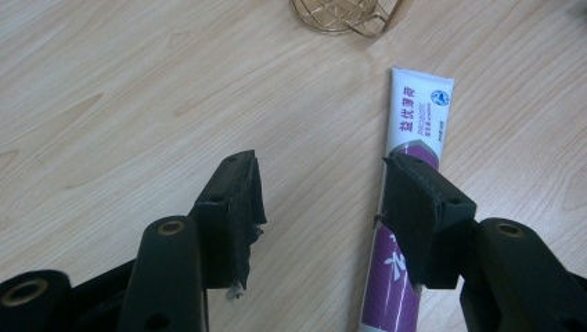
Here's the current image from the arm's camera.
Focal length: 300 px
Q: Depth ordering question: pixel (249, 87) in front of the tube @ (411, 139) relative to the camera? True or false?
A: false
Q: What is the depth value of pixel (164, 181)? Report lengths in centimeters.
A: 21.0
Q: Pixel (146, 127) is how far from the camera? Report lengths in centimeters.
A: 22.2
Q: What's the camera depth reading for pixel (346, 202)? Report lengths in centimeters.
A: 20.0
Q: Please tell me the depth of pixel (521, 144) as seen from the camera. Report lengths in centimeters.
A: 20.7
